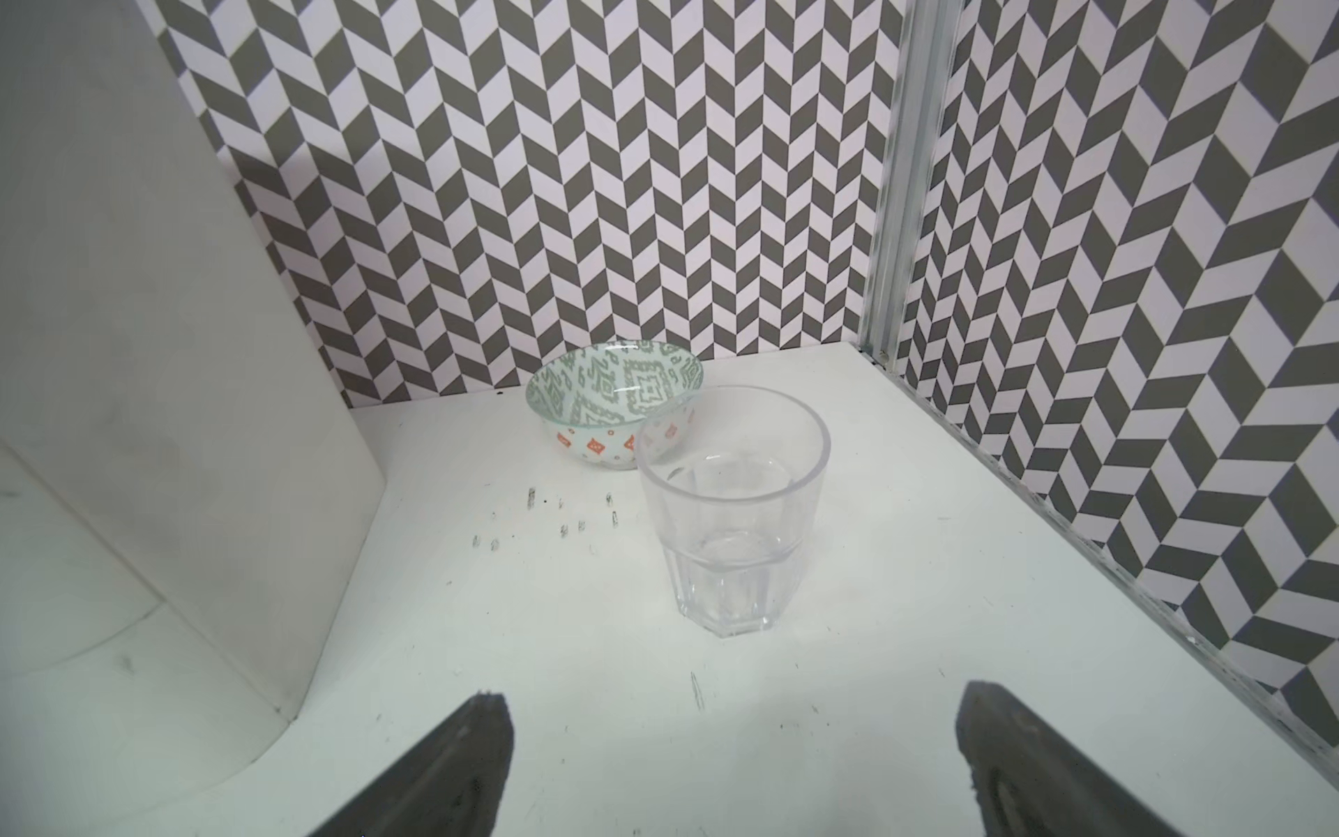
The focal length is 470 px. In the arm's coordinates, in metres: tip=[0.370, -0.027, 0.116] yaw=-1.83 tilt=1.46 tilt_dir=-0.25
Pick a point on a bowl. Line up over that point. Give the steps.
Bowl: at (616, 398)
Where the gripper would land: below the picture
Error right in the picture ≈ -0.071 m
Error up in the picture ≈ 0.292 m
Picture right, in the arm's axes = (cos(yaw), sin(yaw)) = (cos(-1.83), sin(-1.83)) = (-0.256, -0.967)
Picture up, in the arm's axes = (-sin(yaw), cos(yaw)) = (0.967, -0.256)
Move = error right · picture right + error up · picture up = -0.071 · (-0.256, -0.967) + 0.292 · (0.967, -0.256) = (0.301, -0.006) m
Goal = tip + move = (0.370, -0.027) + (0.301, -0.006) = (0.671, -0.033) m
Distance to move = √(0.301² + (-0.006)²) = 0.301 m
Lined up before moving (within 0.02 m)? 0.301 ≥ 0.02, so no
